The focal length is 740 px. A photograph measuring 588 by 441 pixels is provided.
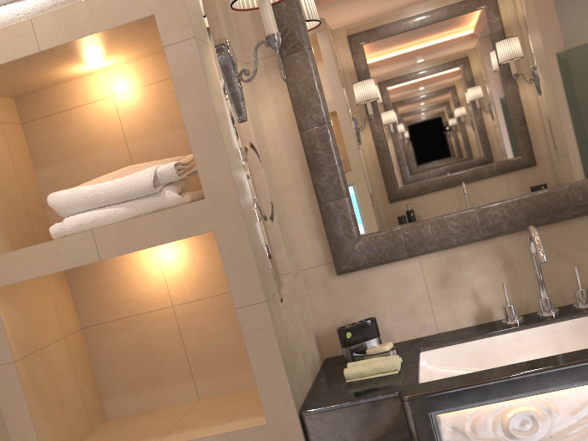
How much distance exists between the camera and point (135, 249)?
1808mm

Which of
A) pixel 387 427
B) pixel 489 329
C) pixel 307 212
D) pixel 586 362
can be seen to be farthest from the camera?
pixel 307 212

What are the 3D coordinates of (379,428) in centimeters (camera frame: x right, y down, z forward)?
(20, 49, 174)

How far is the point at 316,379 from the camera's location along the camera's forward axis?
6.67 ft

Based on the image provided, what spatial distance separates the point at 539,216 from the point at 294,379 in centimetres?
84

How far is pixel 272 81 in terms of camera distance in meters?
2.22

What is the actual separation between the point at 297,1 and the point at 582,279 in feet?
3.75

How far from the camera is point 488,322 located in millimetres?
2158

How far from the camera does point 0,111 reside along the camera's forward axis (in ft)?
7.03

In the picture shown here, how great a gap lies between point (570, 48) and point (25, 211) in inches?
62.7

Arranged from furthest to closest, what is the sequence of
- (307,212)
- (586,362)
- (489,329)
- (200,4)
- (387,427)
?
(307,212) → (489,329) → (200,4) → (387,427) → (586,362)

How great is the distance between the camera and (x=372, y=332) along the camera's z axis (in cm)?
213

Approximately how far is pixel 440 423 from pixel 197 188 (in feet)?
3.14

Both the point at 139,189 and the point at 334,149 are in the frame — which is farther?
the point at 334,149

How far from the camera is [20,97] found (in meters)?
2.23

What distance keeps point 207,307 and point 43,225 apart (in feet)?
1.79

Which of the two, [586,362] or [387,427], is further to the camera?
[387,427]

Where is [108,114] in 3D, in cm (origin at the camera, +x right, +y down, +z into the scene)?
(-54, -31, 219)

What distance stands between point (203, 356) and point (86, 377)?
359 millimetres

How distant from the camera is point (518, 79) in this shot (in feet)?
6.82

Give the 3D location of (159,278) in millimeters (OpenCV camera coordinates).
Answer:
(-401, 173, 2201)

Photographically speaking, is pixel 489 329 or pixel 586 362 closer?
pixel 586 362

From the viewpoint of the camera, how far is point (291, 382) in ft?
5.87
